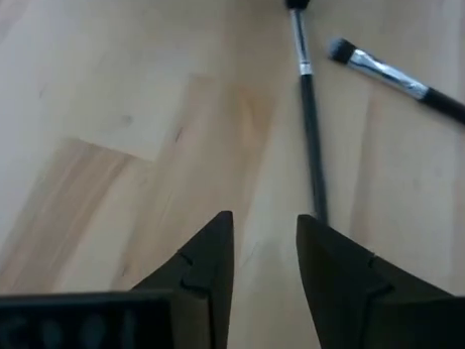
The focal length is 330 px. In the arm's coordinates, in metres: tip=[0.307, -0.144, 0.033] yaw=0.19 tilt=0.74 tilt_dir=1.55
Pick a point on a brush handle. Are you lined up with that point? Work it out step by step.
Brush handle: at (309, 117)
Where the gripper would land if lowered straight down: (255, 238)
Offset right in the image ≈ 0.025 m
Offset up in the image ≈ 0.054 m
Image right, in the arm's axes = (cos(yaw), sin(yaw)) = (cos(0.19), sin(0.19)) = (0.982, 0.189)
Image up, in the arm's axes = (-sin(yaw), cos(yaw)) = (-0.189, 0.982)
Move = offset right · image right + offset up · image up = 0.025 · (0.982, 0.189) + 0.054 · (-0.189, 0.982) = (0.014, 0.058) m
Target = tip + move = (0.307, -0.144) + (0.014, 0.058) = (0.321, -0.086) m
Distance to move = √(0.014² + 0.058²) = 0.060 m
Lined up (within 0.02 m)? 0.060 ≥ 0.02, so no
